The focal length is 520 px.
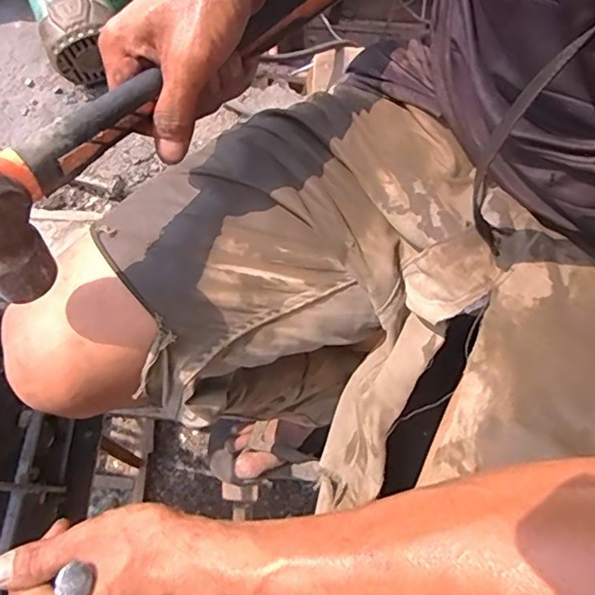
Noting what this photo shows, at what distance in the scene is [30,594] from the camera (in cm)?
31.3

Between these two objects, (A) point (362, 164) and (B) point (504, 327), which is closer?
(B) point (504, 327)

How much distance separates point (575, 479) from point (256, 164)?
254 millimetres

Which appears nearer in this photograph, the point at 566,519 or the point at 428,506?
the point at 566,519

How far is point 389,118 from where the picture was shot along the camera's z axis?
0.38 meters

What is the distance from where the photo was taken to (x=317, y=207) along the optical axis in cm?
36.2

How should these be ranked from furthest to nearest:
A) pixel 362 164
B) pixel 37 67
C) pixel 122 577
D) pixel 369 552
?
pixel 37 67, pixel 362 164, pixel 122 577, pixel 369 552

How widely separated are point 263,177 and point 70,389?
0.645 feet

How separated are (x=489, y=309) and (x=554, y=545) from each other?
124mm

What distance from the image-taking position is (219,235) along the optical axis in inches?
14.03

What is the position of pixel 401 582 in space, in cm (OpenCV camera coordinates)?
(4.6, 12.9, 25.9)

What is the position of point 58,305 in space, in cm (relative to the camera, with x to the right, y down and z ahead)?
(-16.4, 0.5, 34.9)

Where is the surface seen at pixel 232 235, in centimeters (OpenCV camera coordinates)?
(-4.5, -4.3, 35.6)

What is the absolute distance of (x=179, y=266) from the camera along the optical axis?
0.35 meters

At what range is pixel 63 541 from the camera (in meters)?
0.31

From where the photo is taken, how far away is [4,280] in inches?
10.89

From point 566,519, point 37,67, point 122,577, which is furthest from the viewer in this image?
point 37,67

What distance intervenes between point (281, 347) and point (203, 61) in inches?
8.15

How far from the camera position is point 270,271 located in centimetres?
35.9

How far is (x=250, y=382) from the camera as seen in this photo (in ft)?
1.59

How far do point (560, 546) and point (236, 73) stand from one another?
0.949 ft

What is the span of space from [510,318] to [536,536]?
0.376 ft
